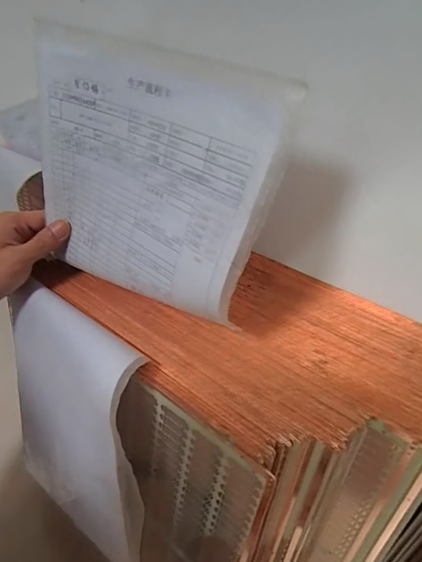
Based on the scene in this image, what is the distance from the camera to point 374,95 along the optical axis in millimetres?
335

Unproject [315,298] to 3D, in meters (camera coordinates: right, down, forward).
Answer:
(0.095, 0.016, 0.343)

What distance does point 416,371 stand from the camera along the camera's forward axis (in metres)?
0.281

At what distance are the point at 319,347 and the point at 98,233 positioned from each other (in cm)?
21.1

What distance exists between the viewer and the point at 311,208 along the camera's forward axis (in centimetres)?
31.2

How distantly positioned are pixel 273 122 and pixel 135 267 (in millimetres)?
155

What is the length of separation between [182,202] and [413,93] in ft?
0.829

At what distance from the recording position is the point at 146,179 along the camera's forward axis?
0.283 meters

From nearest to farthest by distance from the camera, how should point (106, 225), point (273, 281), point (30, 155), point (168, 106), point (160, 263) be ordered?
point (168, 106) < point (160, 263) < point (106, 225) < point (273, 281) < point (30, 155)

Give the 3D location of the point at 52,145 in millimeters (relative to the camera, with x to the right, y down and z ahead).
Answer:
(-136, -117, 325)

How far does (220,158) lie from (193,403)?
17.5 centimetres

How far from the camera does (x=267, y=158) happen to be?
0.228 meters

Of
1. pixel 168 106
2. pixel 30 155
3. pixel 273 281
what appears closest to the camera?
pixel 168 106

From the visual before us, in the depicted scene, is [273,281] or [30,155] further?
[30,155]

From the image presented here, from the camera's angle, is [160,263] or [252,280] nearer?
[160,263]

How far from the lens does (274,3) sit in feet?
0.610

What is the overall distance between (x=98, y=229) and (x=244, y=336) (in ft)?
0.516

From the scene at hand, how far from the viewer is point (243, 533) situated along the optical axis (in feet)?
0.918

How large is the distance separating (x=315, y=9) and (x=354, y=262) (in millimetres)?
222

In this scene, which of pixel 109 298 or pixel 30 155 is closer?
pixel 109 298

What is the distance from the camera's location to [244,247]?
24.3 cm

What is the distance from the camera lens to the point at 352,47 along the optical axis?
0.278 meters

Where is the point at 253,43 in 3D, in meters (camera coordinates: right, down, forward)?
(0.023, -0.130, 0.205)
